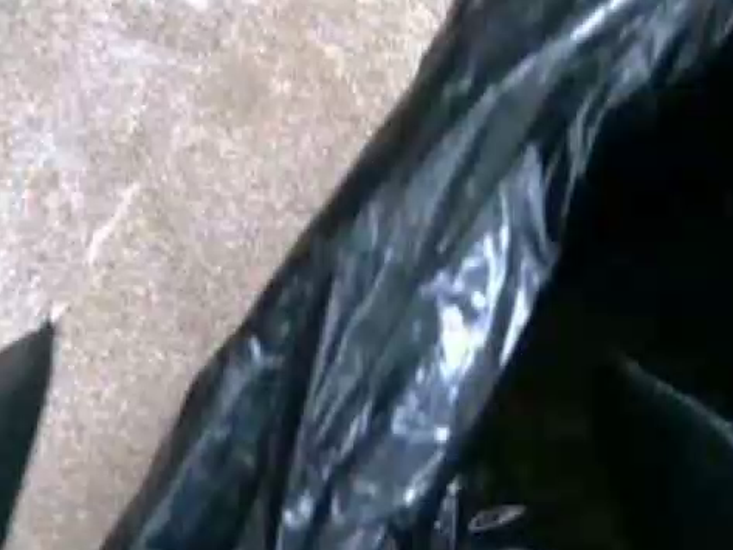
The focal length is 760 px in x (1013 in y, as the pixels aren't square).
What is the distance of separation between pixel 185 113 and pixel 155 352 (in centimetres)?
8.8

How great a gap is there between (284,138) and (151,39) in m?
0.07

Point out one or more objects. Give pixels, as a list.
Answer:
- black liner [386,473]

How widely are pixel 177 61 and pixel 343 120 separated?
0.09m

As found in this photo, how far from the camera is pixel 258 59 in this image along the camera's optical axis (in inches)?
14.97

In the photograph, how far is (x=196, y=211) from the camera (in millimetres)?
362

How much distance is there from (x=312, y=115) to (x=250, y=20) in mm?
46

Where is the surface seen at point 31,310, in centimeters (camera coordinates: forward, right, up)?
(32.8, -15.3, -1.1)

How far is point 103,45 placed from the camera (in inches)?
14.03

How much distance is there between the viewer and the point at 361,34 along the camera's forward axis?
39.8 centimetres

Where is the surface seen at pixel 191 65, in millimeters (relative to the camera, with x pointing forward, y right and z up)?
(369, -86, 76)

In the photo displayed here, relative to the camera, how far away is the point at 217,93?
14.64 inches

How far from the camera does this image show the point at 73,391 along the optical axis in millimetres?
332

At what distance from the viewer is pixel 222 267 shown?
0.36 m

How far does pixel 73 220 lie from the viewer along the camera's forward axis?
1.119 ft
